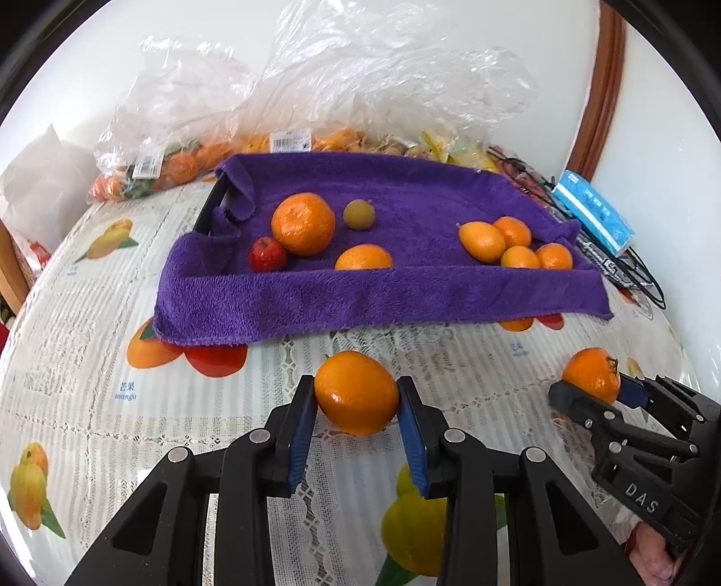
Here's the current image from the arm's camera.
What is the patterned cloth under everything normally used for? Covering and protecting a table.
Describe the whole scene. A black gripper holds an orange fruit above a table with a fruit-patterned cover, and a second gripper marked DAS holds another orange fruit at the right. Behind them, a purple towel lines a tray-like area with several orange fruits, a small red fruit and a brownish-green one on it. Clear plastic bags of food, a blue packet and some dark cables sit around the back of the table.
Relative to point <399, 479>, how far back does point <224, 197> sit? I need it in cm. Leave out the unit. 10.7
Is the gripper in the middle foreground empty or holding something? It is holding a round orange fruit between its fingers.
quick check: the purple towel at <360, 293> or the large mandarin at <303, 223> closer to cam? purple towel
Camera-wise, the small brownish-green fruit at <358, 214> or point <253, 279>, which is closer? point <253, 279>
